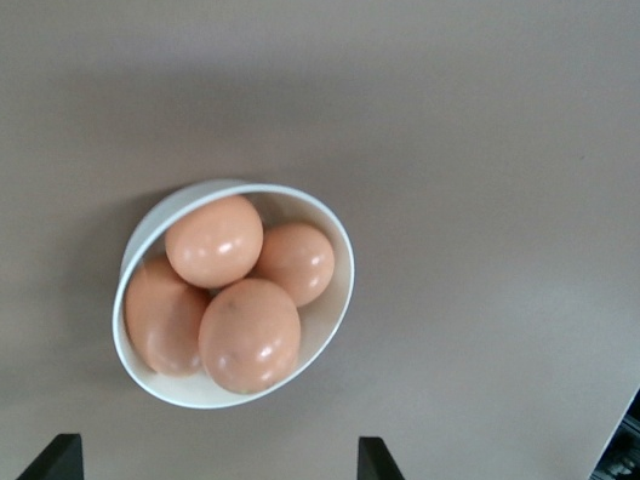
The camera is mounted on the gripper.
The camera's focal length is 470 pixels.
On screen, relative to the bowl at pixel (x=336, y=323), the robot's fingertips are lower.
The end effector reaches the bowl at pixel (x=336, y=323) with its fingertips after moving 0.054 m to the right, 0.025 m up and 0.084 m forward.
